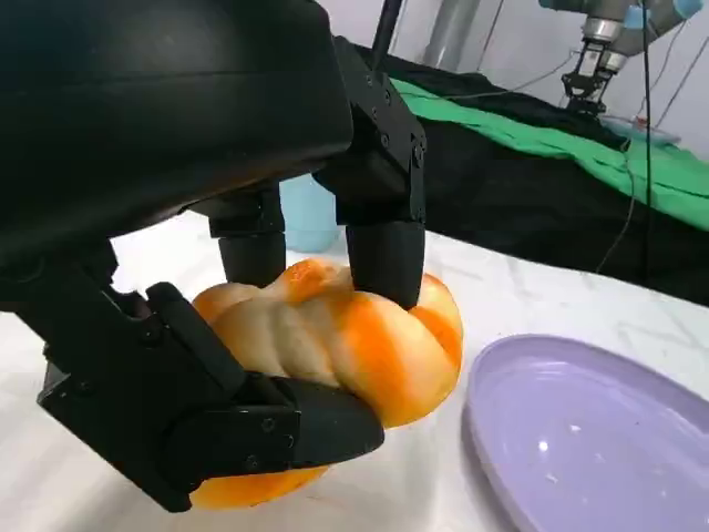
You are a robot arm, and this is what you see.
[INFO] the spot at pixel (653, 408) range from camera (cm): 29.0
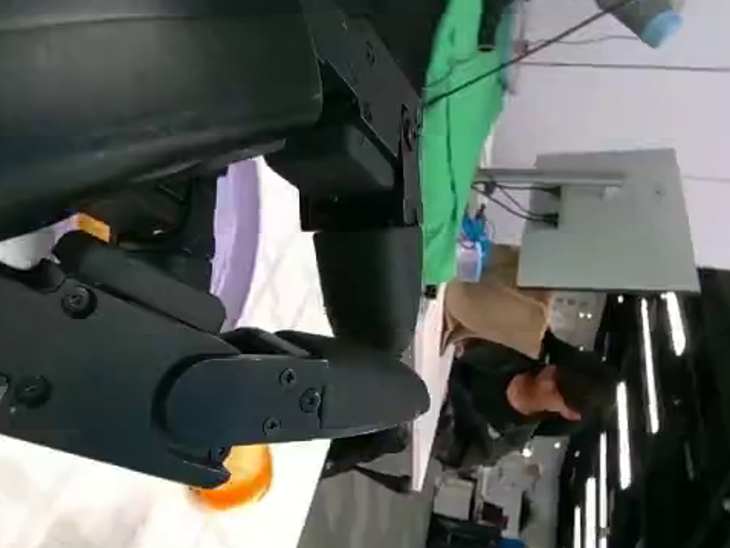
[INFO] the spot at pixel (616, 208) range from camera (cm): 140.7
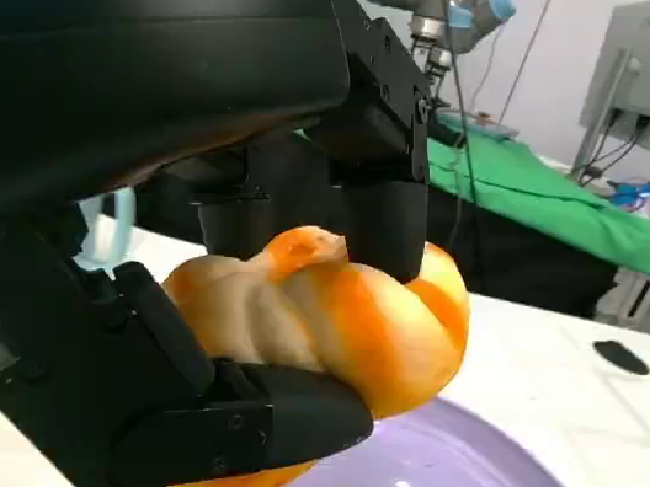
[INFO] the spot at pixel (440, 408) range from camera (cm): 29.8
